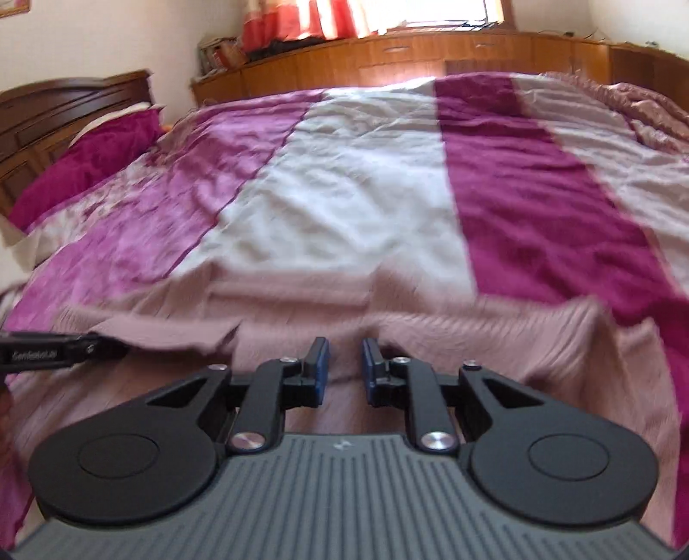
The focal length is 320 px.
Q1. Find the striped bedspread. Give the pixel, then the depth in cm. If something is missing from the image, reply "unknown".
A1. 344,194, 37.0 cm

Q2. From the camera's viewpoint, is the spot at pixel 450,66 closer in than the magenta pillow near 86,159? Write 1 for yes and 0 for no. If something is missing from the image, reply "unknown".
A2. 0

